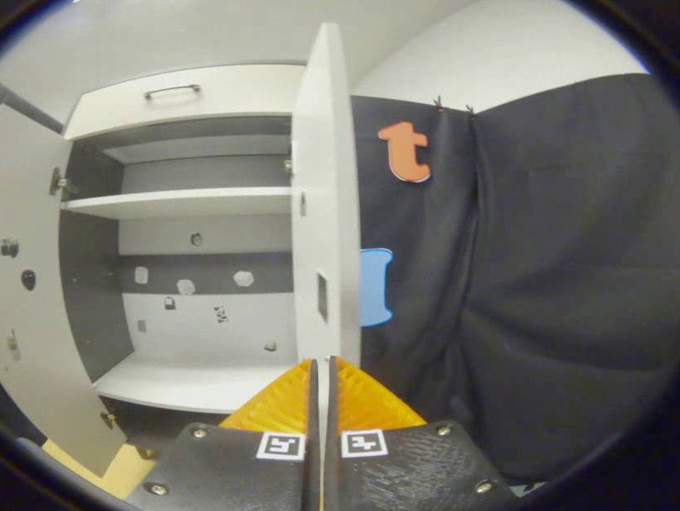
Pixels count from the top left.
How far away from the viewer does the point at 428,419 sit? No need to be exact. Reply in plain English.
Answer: Along the camera's viewing axis, the point at 428,419 is 37 inches out.
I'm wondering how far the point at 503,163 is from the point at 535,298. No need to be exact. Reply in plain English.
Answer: Measured in 3D, the distance from the point at 535,298 to the point at 503,163 is 22 inches.
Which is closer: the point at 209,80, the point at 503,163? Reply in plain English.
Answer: Between the point at 503,163 and the point at 209,80, the nearer to the camera turns out to be the point at 209,80.
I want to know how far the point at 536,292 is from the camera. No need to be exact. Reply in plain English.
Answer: The camera depth at the point at 536,292 is 26 inches.
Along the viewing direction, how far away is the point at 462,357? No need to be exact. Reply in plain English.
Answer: The photo places the point at 462,357 at a depth of 35 inches.
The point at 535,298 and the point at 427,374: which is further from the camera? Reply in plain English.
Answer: Of the point at 535,298 and the point at 427,374, the one with the larger depth is the point at 427,374.
